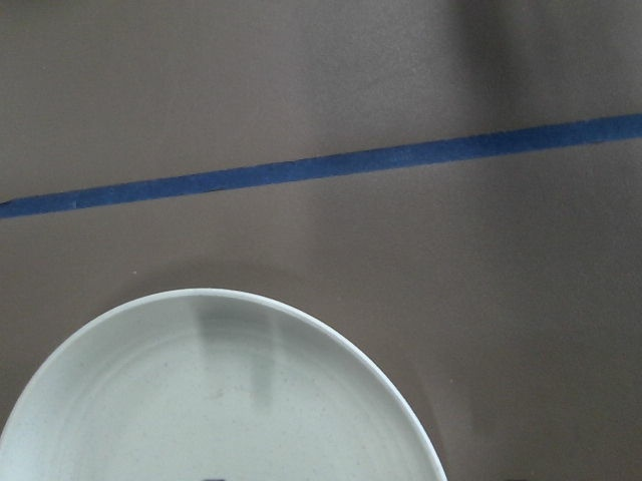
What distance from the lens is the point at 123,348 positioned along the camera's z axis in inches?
8.29

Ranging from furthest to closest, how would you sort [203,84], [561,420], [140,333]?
[203,84], [140,333], [561,420]

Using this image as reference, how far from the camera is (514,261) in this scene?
0.20 m

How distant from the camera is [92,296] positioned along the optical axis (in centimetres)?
23.5

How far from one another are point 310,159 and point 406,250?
0.06 metres

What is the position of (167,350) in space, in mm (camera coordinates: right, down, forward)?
(-71, 51, 213)

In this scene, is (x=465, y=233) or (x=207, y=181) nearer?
(x=465, y=233)

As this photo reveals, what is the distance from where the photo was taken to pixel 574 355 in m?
0.19

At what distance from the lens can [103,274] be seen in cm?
23.5

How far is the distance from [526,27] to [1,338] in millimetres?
299

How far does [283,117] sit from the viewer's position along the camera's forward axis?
0.728 feet

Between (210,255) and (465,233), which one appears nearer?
(465,233)

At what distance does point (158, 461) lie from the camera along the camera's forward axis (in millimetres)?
215

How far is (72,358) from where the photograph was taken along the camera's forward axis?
8.22 inches

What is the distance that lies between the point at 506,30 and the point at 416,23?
39mm

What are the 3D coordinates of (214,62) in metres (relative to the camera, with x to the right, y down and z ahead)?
(-0.054, -0.088, 0.232)

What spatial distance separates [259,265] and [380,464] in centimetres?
10.0

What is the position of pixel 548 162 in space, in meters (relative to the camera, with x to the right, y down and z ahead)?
(0.095, -0.032, 0.195)

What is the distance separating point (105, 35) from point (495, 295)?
0.774 ft

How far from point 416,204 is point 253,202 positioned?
0.251 ft

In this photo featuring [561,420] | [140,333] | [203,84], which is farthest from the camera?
[203,84]

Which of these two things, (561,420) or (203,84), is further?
(203,84)

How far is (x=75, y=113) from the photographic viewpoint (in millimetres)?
247
